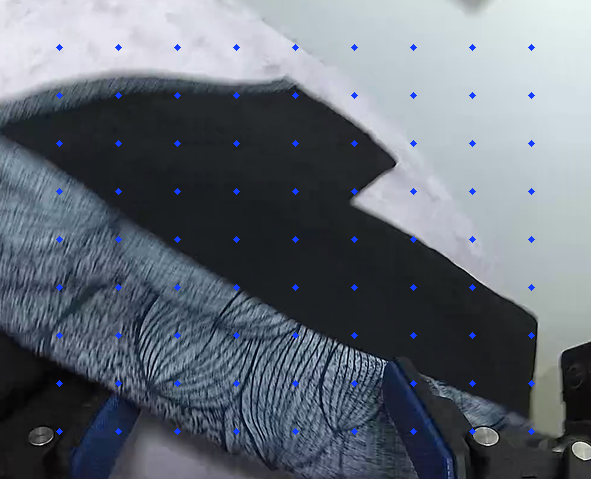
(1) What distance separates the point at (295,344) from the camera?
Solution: 12.8 cm.
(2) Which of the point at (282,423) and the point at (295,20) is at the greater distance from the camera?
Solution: The point at (295,20).
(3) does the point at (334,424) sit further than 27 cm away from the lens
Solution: No.
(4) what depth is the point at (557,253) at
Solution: 87.8 cm.
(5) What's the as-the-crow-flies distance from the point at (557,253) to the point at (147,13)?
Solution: 111.4 cm.
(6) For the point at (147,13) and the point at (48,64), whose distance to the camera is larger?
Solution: The point at (147,13).
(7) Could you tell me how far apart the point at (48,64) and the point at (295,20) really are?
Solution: 115.1 cm.
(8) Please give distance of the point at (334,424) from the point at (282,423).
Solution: 1.8 cm.
